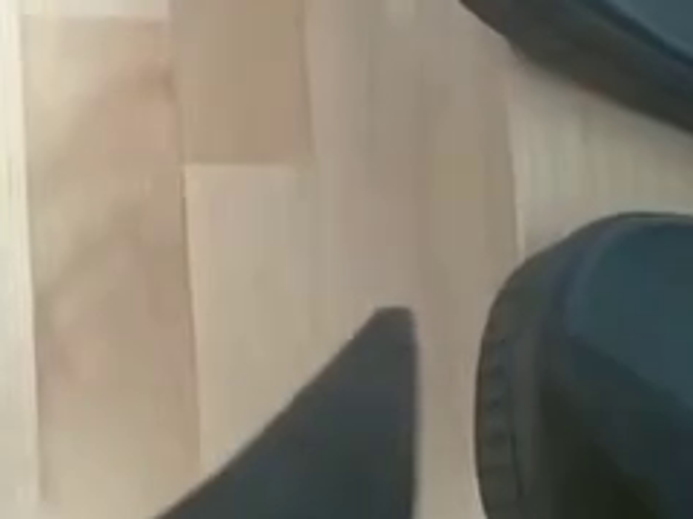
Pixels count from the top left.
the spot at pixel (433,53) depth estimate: 35 cm
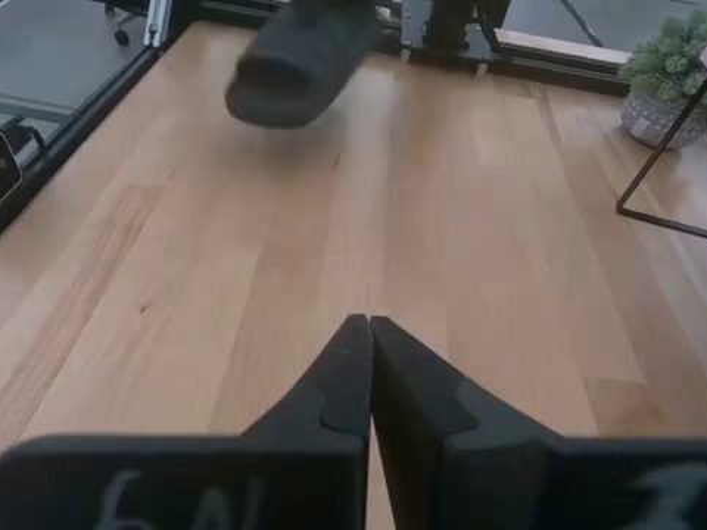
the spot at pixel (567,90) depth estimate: 67 cm
